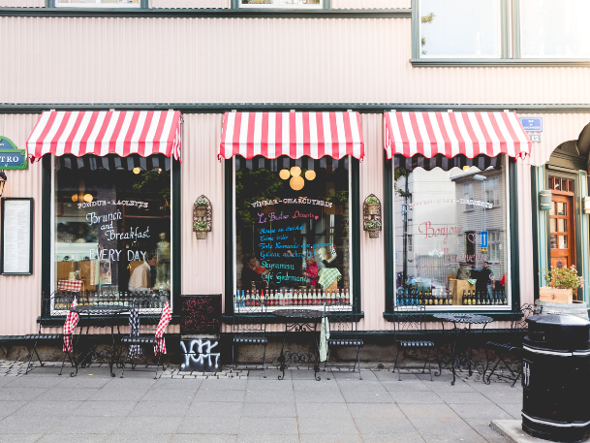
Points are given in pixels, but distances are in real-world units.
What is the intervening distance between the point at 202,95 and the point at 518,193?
5195mm

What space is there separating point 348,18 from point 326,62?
775 mm

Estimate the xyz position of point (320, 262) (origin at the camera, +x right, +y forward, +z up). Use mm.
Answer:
(401, 7968, -646)

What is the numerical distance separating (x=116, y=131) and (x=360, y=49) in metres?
3.93

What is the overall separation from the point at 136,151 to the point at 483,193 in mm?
5413

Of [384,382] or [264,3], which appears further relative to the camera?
[264,3]

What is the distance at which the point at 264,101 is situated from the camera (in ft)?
25.8

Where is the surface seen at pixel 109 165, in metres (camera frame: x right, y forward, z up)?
(-2.83, 7.73, 0.86)

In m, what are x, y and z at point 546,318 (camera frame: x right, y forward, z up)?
(2.41, 4.78, -0.93)

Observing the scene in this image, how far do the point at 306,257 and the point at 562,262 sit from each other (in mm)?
4615

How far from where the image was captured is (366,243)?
306 inches

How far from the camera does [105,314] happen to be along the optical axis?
305 inches

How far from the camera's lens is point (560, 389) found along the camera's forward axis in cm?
461

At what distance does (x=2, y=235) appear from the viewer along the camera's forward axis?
769 centimetres

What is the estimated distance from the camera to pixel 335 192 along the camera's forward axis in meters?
7.95

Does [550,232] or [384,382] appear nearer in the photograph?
[384,382]

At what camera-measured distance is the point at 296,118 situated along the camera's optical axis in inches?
298

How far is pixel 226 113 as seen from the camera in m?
7.63

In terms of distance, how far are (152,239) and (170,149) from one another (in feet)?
5.36

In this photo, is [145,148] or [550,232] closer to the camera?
[145,148]

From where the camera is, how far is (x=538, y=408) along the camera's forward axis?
4692 mm
